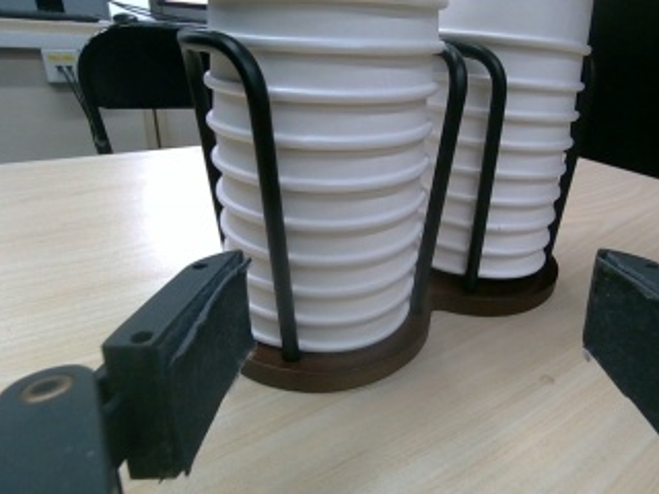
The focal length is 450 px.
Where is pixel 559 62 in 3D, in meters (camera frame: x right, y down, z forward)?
(0.101, -0.081, 0.187)

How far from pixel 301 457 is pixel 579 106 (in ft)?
0.692

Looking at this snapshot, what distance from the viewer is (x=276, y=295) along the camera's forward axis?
0.169m

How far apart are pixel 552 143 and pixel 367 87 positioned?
113mm

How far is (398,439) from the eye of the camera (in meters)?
0.160

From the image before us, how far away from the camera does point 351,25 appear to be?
0.423ft

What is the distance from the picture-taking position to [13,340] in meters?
0.210

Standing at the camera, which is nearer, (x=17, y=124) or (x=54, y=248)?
(x=54, y=248)

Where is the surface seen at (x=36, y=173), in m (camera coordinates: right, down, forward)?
(-0.254, -0.064, 0.411)

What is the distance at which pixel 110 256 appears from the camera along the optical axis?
0.280 metres

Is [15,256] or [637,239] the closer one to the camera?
[15,256]

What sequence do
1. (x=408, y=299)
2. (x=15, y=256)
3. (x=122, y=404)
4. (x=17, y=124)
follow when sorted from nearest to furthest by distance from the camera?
(x=122, y=404) → (x=408, y=299) → (x=15, y=256) → (x=17, y=124)

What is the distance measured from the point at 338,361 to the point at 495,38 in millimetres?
149

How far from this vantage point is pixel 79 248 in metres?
0.288

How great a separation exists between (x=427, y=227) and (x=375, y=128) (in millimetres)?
61

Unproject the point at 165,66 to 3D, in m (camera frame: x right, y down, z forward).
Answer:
(-0.327, -0.363, 0.927)

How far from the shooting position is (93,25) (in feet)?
4.271

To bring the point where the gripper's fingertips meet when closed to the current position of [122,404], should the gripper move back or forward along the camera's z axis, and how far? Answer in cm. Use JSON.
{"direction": "back", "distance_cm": 4.3}

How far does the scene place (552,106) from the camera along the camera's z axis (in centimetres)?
19.4

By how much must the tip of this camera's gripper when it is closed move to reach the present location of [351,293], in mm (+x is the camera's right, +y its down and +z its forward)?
(-13, 11, 61)

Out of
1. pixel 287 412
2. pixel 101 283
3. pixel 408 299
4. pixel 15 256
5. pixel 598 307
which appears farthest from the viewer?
pixel 15 256

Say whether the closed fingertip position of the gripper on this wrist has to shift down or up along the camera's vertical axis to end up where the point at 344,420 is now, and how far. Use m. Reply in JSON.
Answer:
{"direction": "down", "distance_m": 0.059}

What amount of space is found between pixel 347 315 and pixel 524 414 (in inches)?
3.15

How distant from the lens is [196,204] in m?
0.358

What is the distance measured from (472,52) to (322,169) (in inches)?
3.57

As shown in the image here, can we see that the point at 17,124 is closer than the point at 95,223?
No

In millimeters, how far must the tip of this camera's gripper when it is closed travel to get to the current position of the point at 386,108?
61
